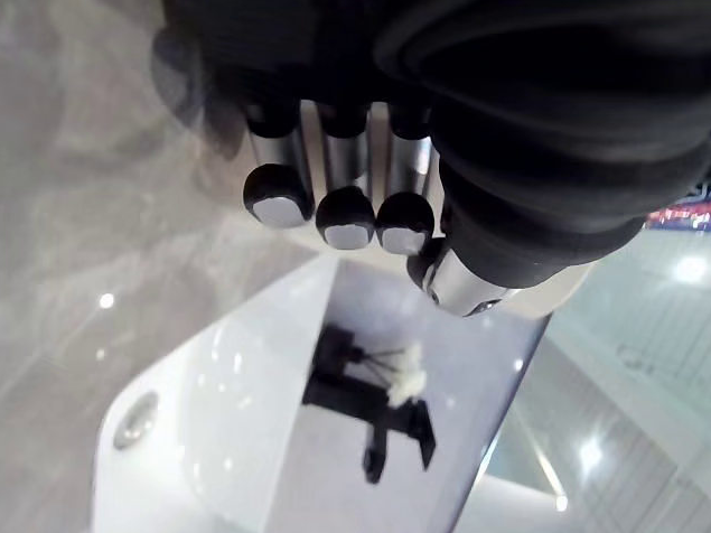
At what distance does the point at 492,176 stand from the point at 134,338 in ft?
0.634

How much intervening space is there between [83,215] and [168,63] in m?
0.067

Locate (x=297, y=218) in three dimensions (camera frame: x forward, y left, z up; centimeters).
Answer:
(11.6, 2.0, 1.6)

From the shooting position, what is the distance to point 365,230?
0.115m

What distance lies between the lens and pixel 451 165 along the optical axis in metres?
0.072

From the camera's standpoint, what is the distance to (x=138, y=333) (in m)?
0.182

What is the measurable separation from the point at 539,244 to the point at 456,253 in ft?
0.097

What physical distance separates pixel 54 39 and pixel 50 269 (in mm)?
76

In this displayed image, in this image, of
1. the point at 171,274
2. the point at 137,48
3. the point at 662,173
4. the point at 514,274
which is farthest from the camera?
the point at 171,274

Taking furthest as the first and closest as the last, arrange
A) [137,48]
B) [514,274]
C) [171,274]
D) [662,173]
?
[171,274] → [137,48] → [514,274] → [662,173]

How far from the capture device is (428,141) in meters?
0.110

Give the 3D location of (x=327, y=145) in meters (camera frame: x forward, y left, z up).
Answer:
(0.118, 0.010, 0.042)

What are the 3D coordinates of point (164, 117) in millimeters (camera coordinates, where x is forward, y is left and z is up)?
(145, 80, 62)

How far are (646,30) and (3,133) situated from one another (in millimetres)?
151

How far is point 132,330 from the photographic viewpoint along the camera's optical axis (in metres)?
0.177

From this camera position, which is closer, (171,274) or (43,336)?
(43,336)

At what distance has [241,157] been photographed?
0.629 ft

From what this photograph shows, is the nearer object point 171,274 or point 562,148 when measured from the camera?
point 562,148

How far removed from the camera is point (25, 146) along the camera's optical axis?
0.349 ft

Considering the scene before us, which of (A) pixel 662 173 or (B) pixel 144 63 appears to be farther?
(B) pixel 144 63

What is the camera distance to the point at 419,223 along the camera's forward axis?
0.366 ft

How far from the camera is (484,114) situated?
63mm

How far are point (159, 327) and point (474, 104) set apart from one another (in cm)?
20.1
